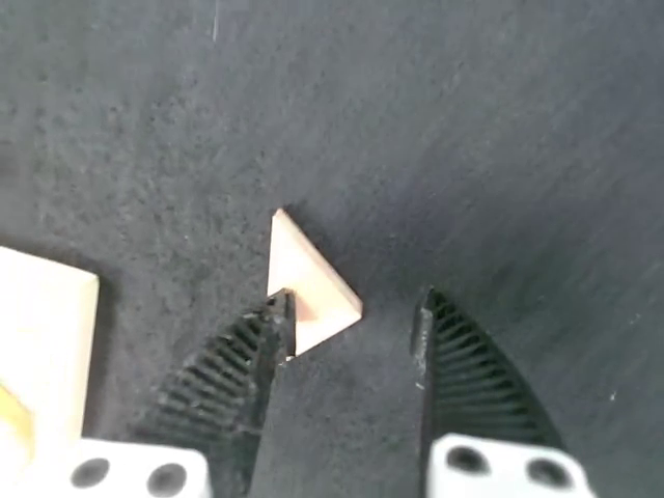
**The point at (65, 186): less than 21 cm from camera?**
Yes.

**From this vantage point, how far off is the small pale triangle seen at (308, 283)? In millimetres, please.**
About 120 mm.

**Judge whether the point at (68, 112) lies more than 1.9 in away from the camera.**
Yes.

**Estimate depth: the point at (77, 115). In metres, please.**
About 0.11 m from the camera.

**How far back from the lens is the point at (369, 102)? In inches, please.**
Maybe 4 in.

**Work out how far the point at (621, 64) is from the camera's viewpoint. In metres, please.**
I'd estimate 0.10 m.

